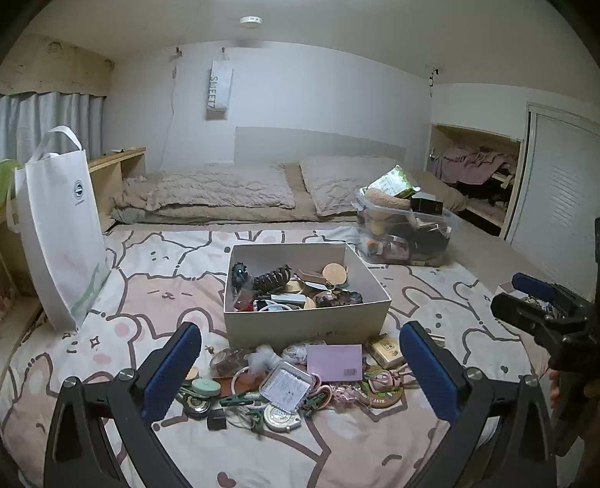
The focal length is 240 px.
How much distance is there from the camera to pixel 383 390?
34.1 centimetres

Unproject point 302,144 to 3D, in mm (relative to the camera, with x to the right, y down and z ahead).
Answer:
(17, -610, 1364)

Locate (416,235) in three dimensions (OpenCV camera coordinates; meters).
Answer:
(0.403, -0.032, 0.752)

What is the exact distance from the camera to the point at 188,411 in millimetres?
269

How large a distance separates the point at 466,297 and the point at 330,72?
1.41 metres

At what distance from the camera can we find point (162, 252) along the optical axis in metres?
0.71

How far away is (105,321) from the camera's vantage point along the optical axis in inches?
15.30

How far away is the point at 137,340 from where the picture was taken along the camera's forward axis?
1.255ft

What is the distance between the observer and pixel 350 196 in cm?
112.8

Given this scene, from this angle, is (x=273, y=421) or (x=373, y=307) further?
(x=373, y=307)

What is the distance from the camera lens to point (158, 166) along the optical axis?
121.0 cm

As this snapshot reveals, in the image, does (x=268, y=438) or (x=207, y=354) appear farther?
(x=207, y=354)

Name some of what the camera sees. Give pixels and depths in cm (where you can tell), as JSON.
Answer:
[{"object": "pink card", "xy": [334, 362], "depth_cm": 36.5}, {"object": "rose ornament", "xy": [382, 383], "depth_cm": 34.4}, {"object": "bear-print bedspread", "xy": [155, 284], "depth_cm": 56.0}, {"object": "white cardboard box", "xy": [307, 319], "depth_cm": 39.4}, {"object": "yellow packet", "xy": [386, 350], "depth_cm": 41.1}, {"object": "clear plastic case", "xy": [286, 385]}]

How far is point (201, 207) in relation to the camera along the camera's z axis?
0.95m

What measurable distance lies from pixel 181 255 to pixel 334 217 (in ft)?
2.33

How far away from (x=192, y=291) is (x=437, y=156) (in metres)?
1.83

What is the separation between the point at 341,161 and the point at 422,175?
0.72 m

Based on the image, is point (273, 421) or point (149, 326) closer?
point (273, 421)
